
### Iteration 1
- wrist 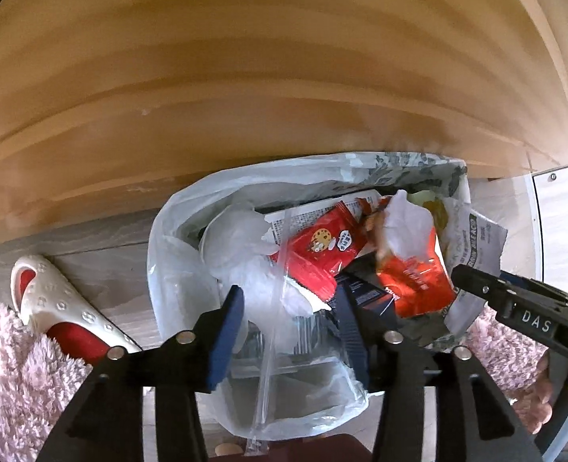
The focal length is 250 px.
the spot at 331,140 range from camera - 5 inches.

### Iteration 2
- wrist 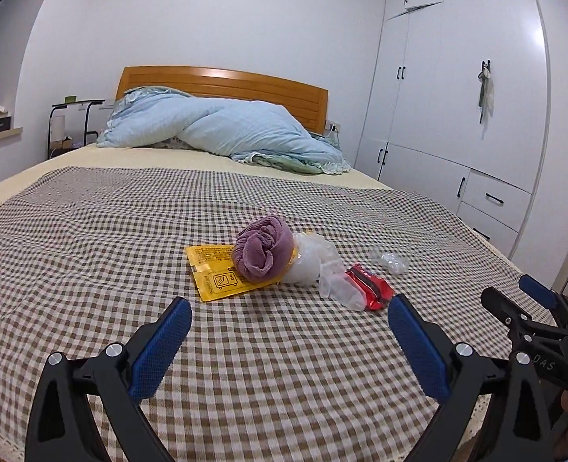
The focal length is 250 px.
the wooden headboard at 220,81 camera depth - 63 inches.

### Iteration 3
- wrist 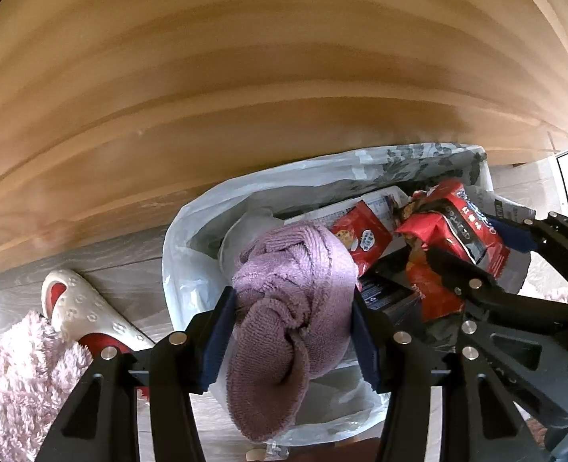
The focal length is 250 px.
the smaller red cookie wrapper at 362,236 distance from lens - 9 inches.
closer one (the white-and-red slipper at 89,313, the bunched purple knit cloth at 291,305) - The bunched purple knit cloth.
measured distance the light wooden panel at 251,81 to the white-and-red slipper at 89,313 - 13 inches.

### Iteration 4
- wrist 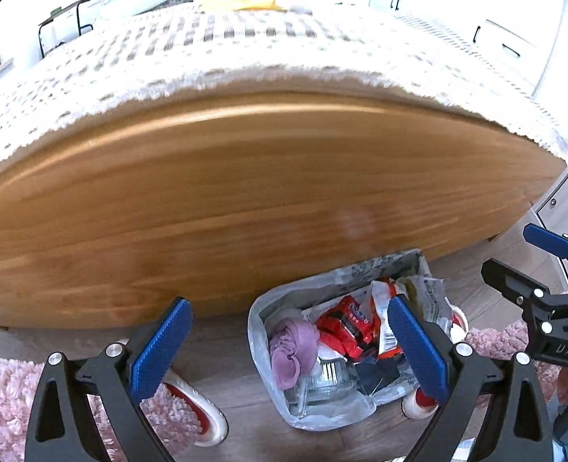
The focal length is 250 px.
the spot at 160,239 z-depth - 7 inches.
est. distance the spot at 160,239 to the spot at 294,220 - 4 inches.
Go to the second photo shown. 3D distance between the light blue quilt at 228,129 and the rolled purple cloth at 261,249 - 40 inches.
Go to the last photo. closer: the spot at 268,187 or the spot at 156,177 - The spot at 156,177.
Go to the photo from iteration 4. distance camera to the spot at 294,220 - 8 inches.
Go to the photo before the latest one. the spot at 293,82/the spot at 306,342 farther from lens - The spot at 306,342.
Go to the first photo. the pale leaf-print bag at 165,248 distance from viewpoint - 4 inches.
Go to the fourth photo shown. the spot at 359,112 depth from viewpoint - 5 inches.
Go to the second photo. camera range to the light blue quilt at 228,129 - 43 inches.
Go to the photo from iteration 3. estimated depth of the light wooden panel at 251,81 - 3 inches.
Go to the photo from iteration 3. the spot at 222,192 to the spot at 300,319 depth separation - 1 inch.
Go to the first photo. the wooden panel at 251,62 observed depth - 2 inches.
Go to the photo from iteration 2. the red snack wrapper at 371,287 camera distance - 12 inches.
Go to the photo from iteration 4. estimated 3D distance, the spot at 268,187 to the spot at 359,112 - 3 inches.
